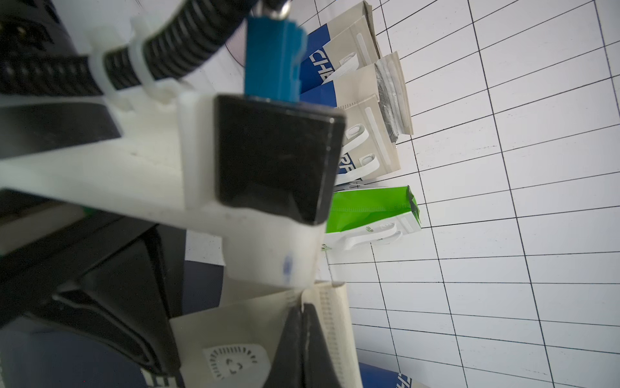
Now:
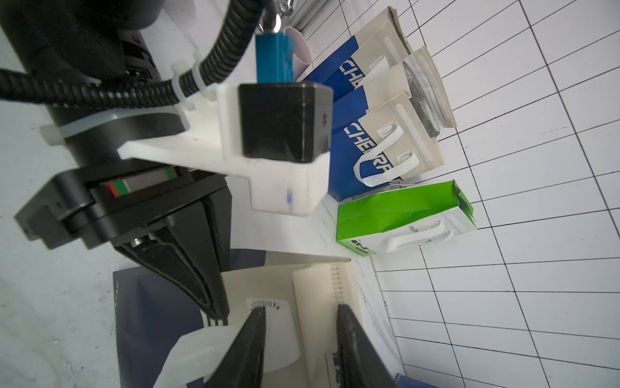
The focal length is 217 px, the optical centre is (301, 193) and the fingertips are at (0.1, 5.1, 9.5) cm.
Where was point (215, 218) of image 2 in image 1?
[163, 256]
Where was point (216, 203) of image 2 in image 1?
[164, 236]
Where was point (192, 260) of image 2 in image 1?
[125, 322]
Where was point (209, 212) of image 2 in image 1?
[154, 252]
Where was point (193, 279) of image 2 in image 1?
[128, 338]
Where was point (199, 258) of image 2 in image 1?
[137, 317]
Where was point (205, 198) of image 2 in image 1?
[149, 233]
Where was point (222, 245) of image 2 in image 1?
[172, 288]
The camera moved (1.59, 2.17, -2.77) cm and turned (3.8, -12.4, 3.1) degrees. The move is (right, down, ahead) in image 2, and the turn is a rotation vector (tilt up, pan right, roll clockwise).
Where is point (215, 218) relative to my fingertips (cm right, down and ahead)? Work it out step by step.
In image 1: (163, 256)
Lens distortion: small
Without the rotation = (163, 256) rotated by (-3.8, 12.4, -3.1) degrees = (223, 270)
Parallax in y = 270 - 218 = 52 px
Pixels from centre = 270 - 193 = 77 px
Depth = (focal length * move down - pixels from centre * move ahead) / parallax = (217 * 2.17 - 77 * (-2.77)) / 52 = (470.89 - (-213.29)) / 52 = 684.18 / 52 = 13.2 cm
Right of the camera = (x - centre x) * depth / focal length = (215 - 301) * 13.2 / 217 = -5.2 cm
Down from the camera = (y - centre y) * depth / focal length = (218 - 193) * 13.2 / 217 = 1.5 cm
From the fingertips = (right, down, depth) - fingertips = (-5.2, 1.5, 13.2) - (0.1, 5.1, 9.5) = (-5.3, -3.6, 3.7) cm
If I closed now, would that point be between the fingertips? no
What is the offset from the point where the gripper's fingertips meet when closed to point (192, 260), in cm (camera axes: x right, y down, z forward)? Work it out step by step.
In image 1: (125, 322)
Lens distortion: small
Without the rotation = (125, 322) rotated by (-3.8, 12.4, -3.1) degrees = (194, 331)
Parallax in y = 331 - 260 = 71 px
Pixels from centre = 331 - 193 = 138 px
Depth = (focal length * move down - pixels from centre * move ahead) / parallax = (217 * 2.17 - 138 * (-2.77)) / 71 = (470.89 - (-382.26)) / 71 = 853.15 / 71 = 12.0 cm
Right of the camera: about -6.1 cm
Down from the camera: about 3.4 cm
From the fingertips = (right, down, depth) - fingertips = (-6.1, 3.4, 12.0) - (0.1, 5.1, 9.5) = (-6.2, -1.7, 2.5) cm
If I closed now, would that point be between the fingertips? no
